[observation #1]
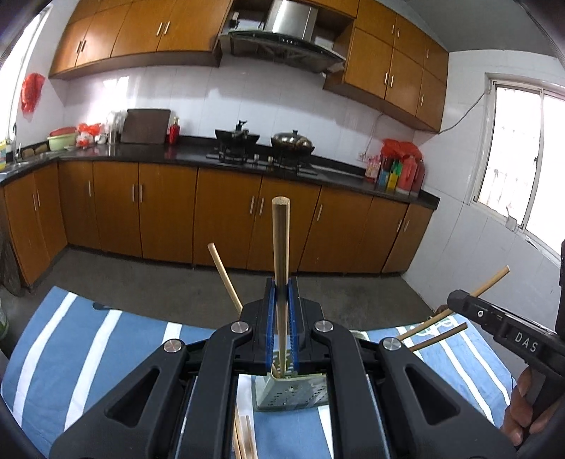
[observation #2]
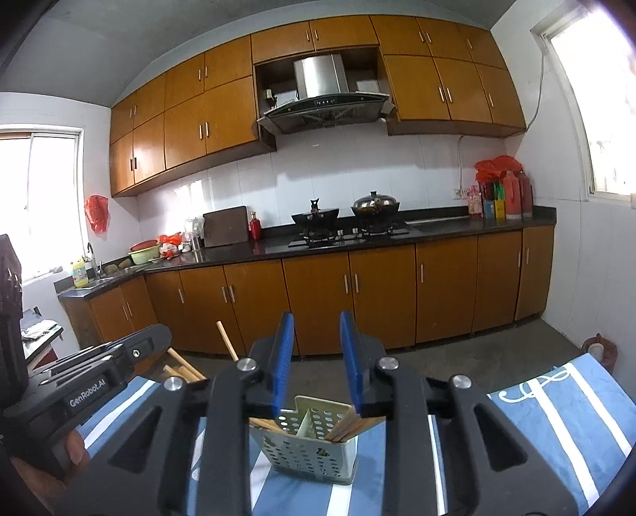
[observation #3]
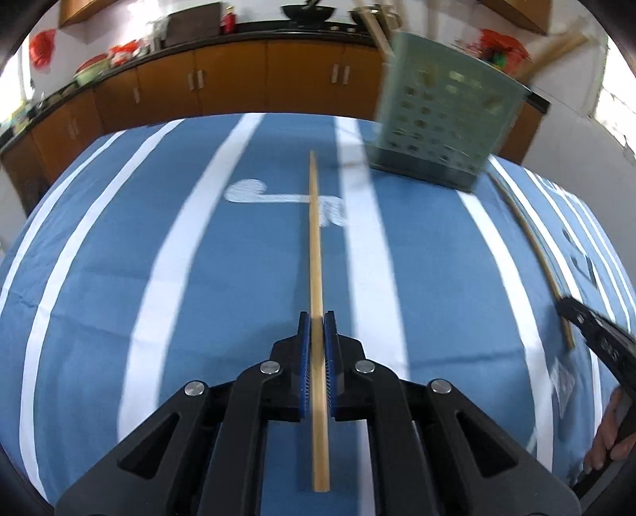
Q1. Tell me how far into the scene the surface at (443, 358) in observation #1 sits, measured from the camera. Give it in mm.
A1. 367 mm

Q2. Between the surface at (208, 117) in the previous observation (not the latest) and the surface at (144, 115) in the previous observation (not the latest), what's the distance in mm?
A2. 760 mm

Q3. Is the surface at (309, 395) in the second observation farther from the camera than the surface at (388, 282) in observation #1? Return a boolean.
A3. false

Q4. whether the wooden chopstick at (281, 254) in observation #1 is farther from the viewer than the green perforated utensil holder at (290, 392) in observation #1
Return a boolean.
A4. false

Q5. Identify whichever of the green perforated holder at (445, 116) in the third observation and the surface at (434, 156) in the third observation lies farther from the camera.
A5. the surface at (434, 156) in the third observation

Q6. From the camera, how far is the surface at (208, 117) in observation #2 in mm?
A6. 1421 mm

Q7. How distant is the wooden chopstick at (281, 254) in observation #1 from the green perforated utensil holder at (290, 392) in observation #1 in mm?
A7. 216 mm

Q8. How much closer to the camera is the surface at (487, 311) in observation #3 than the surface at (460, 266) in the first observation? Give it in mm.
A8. 1163 mm

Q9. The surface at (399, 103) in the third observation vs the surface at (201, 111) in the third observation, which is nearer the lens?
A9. the surface at (399, 103) in the third observation

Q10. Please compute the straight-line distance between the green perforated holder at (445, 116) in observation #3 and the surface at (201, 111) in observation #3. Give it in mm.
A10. 1383 mm

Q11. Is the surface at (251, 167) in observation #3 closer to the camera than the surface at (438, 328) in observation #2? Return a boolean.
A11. true

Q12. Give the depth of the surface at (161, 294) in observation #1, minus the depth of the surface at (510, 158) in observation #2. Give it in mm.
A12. -273 mm

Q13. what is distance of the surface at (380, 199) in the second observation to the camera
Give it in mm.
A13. 1452 mm

